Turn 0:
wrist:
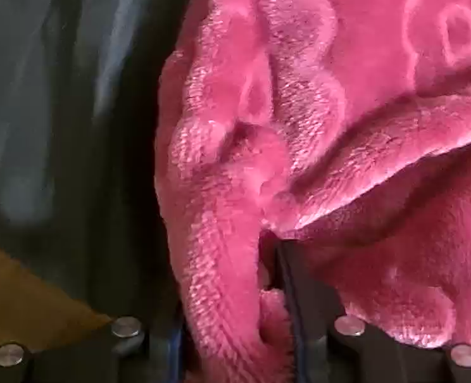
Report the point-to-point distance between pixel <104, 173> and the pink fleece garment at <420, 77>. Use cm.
around 12.3 centimetres
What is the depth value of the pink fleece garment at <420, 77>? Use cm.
around 11.9 centimetres
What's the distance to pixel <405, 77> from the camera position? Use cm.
around 11.9 centimetres
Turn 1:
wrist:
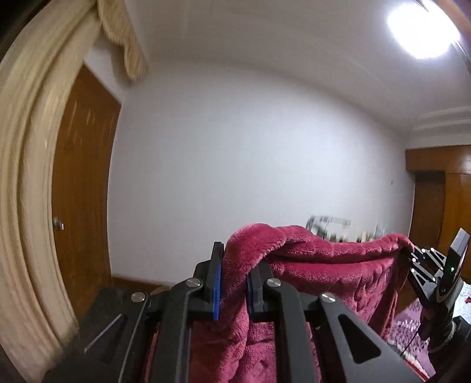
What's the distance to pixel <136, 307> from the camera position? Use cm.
around 6.0 centimetres
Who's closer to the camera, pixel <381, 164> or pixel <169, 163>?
pixel <169, 163>
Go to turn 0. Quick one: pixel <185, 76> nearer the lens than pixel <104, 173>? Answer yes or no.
yes
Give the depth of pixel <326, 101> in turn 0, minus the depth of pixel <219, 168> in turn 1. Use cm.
-161.9 centimetres
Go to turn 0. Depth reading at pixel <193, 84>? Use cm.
around 10.8 centimetres
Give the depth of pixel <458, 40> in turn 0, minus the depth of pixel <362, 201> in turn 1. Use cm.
-183.5 centimetres
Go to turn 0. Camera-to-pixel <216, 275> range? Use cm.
around 9.2 centimetres
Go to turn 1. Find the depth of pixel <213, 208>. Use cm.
around 174.8 centimetres
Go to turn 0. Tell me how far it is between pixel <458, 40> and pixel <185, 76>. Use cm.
around 9.8 centimetres
